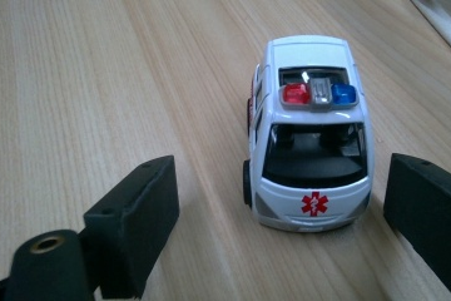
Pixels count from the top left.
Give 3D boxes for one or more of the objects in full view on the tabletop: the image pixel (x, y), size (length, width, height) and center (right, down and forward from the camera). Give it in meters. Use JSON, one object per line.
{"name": "white toy ambulance", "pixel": [310, 164], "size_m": [0.063, 0.042, 0.035], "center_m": [0.028, -0.006, 0.097]}

